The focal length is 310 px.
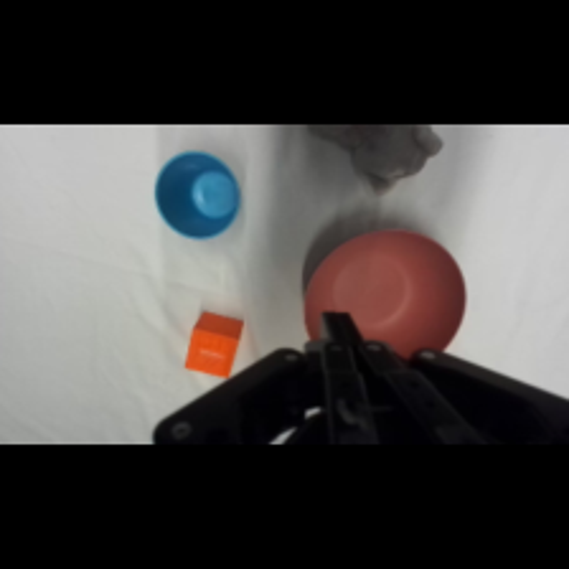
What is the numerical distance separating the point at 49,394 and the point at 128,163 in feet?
1.148

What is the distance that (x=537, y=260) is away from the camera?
0.378 m

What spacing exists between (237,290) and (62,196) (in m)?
0.232

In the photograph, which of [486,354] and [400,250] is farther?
[486,354]

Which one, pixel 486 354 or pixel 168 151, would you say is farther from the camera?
pixel 486 354

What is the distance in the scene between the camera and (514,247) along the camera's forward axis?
14.71 inches

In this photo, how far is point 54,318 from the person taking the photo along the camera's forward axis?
16.03 inches

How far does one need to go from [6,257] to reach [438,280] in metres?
0.525

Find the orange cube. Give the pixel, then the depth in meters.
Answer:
[214, 344], 0.361 meters

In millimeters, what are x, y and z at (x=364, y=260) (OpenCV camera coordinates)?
(97, -34, 377)

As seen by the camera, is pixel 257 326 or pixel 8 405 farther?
pixel 8 405

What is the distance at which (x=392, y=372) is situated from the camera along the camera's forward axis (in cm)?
9.9

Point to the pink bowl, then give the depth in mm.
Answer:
(387,293), 389 mm

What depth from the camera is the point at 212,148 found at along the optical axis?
1.129 ft

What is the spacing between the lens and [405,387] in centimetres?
9.0

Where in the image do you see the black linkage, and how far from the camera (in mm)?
[336, 387], 91 mm

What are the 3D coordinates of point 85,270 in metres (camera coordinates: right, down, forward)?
(-0.253, -0.023, 0.387)

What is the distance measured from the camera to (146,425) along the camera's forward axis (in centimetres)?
45.6

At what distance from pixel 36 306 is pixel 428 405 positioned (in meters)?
0.484

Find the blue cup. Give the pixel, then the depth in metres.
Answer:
(199, 194), 0.357 metres

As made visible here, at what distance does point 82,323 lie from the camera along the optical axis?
40.9 cm
